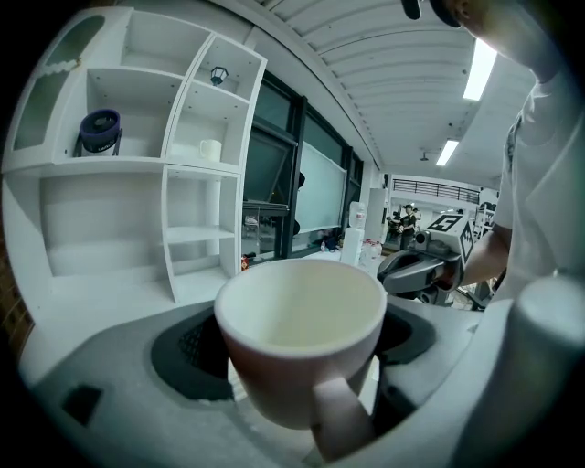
Camera distance of the spot at (291, 148), in metres? Digits only. 1.51
The spot at (383, 155) is how far from the camera, in metres? Digits only. 3.30
Depth check: which is nearer the camera, the spot at (248, 215) or the spot at (216, 117)? spot at (216, 117)
